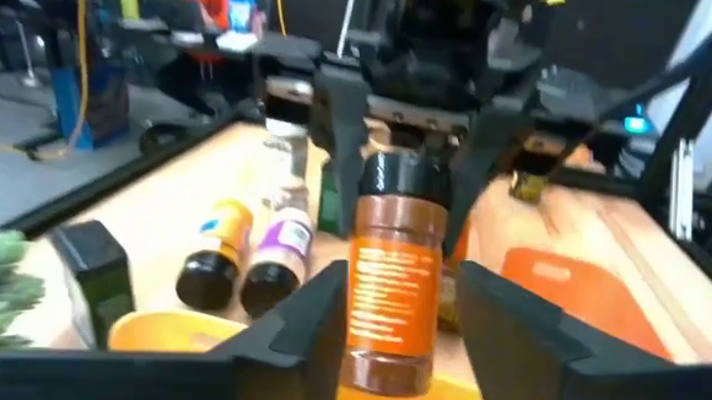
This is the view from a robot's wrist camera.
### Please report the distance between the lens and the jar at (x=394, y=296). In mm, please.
roughly 157 millimeters

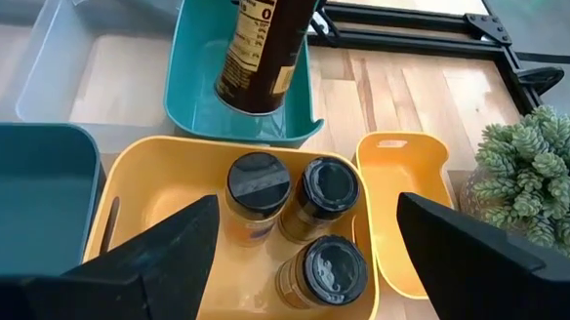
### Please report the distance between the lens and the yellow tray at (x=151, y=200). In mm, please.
roughly 299 millimeters

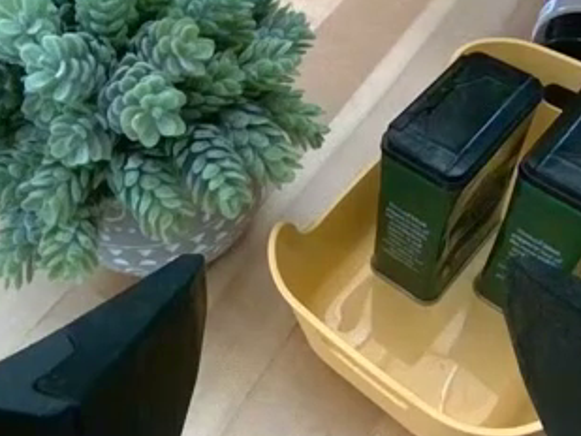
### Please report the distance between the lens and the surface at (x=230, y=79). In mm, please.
roughly 188 millimeters

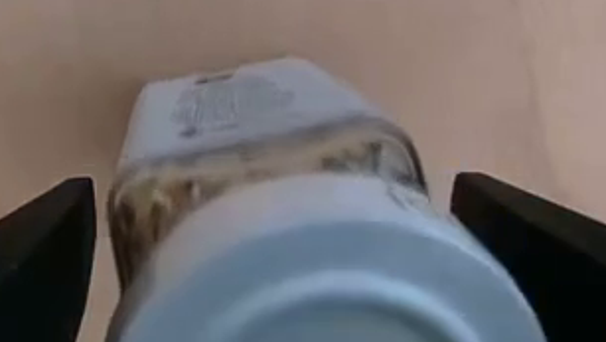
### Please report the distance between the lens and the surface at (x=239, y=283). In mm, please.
roughly 63 millimeters

